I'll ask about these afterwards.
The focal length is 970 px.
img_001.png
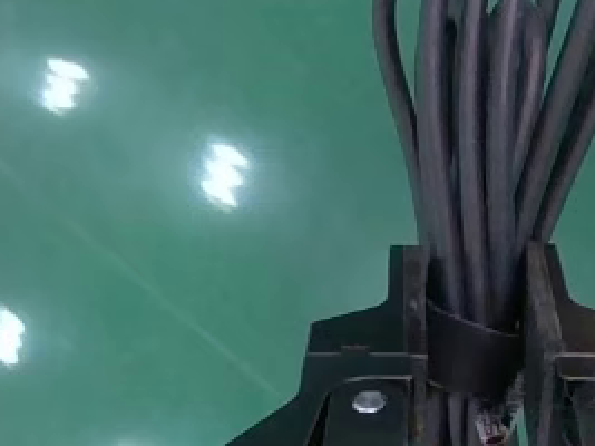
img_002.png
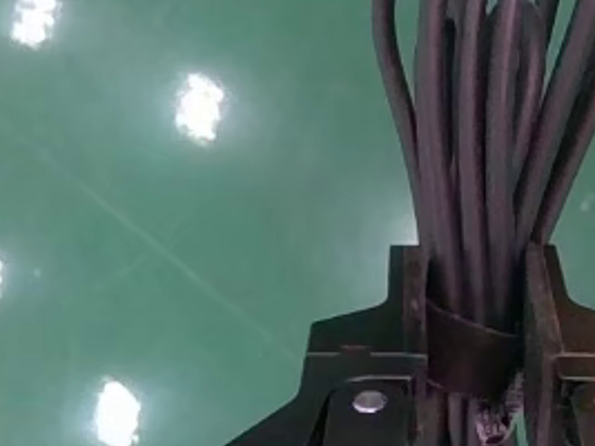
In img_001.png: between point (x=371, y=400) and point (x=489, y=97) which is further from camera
Looking at point (x=371, y=400) and point (x=489, y=97), the one further back is point (x=489, y=97).
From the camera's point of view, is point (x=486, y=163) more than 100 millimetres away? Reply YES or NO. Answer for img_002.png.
YES.
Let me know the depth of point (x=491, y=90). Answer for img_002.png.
Seen from the camera, point (x=491, y=90) lies at a depth of 154 millimetres.
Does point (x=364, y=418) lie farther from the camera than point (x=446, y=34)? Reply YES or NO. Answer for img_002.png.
NO.
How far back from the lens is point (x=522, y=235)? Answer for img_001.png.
The depth at point (x=522, y=235) is 158 millimetres.
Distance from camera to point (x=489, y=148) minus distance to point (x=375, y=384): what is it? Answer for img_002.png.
The extra depth of point (x=489, y=148) over point (x=375, y=384) is 29 millimetres.
